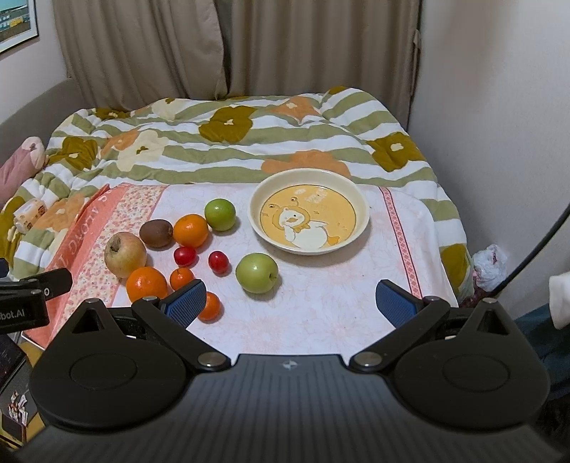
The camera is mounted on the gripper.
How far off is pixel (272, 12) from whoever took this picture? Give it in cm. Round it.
About 104 centimeters.
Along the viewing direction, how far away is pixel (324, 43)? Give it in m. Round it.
Approximately 1.18 meters.
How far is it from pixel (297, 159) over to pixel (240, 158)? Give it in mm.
Close to 199 millimeters.
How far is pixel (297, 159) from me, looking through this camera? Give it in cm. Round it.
89 centimeters.
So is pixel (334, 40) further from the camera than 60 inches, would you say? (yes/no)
No.
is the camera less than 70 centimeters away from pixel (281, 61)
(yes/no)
No.
